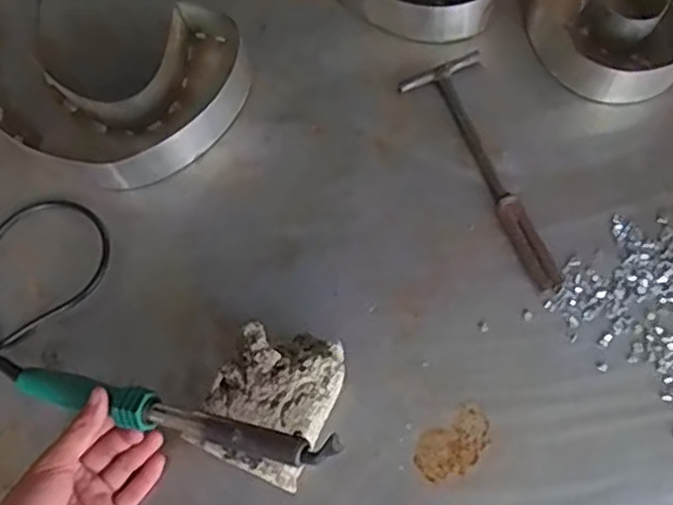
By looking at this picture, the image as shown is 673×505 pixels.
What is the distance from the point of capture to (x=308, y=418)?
1.628 ft

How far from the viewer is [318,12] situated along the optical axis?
26.45 inches

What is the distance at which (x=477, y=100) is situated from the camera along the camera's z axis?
24.89 inches

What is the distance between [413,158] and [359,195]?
58mm

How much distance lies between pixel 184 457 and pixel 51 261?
0.20m

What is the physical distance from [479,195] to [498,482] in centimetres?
22.7

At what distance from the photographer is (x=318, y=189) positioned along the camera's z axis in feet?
2.03

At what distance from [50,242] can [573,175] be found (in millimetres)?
449

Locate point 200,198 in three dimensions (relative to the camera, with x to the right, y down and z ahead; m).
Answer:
(-0.118, -0.048, 0.624)

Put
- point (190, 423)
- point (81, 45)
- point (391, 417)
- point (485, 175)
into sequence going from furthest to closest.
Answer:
1. point (81, 45)
2. point (485, 175)
3. point (391, 417)
4. point (190, 423)

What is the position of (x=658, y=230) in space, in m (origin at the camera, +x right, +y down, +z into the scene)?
(0.265, -0.019, 0.583)

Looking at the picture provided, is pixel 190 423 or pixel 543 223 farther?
pixel 543 223

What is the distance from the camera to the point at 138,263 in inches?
23.69

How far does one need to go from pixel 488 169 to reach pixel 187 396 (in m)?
0.31

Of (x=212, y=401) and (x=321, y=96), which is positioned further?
(x=321, y=96)

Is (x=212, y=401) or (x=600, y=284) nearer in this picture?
(x=212, y=401)

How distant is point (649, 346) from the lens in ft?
1.82

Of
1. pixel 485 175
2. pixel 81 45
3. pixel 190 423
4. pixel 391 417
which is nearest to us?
pixel 190 423

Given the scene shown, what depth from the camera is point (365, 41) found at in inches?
25.97

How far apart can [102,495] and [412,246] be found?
0.30 m

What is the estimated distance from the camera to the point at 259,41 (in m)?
0.67

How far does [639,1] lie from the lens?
2.138 ft

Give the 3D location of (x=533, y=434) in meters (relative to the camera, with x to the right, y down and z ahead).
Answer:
(0.147, 0.135, 0.543)
